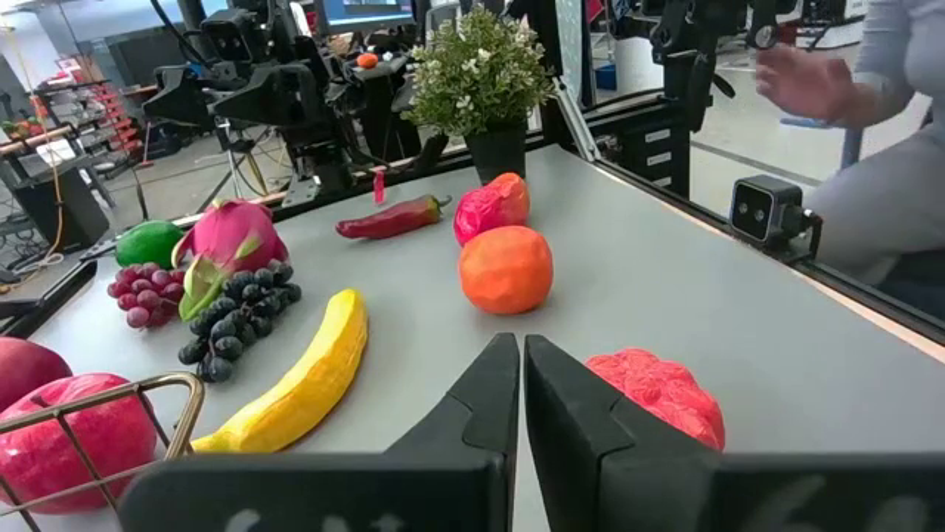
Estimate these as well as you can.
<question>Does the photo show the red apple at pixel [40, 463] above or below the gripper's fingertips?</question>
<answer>Below.</answer>
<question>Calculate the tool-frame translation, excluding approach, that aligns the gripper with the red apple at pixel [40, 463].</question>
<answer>25.4 centimetres left / 13.6 centimetres down.</answer>
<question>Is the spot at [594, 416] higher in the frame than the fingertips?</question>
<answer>No.</answer>
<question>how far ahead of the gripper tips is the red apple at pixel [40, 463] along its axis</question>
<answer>Approximately 11.5 centimetres.</answer>
